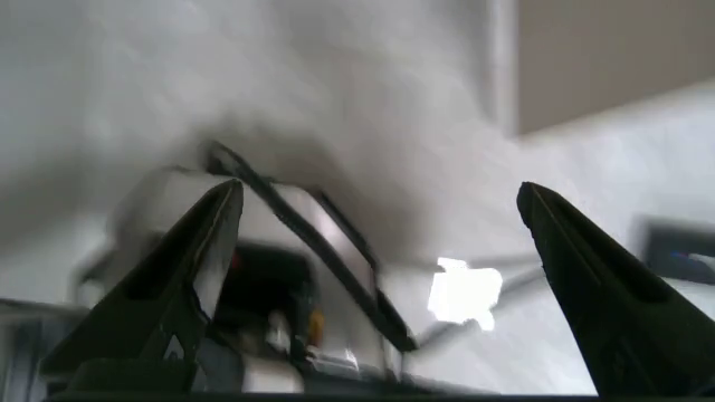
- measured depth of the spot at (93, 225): 85.9 centimeters
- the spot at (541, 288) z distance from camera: 73.5 centimeters
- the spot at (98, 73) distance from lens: 81.5 centimeters
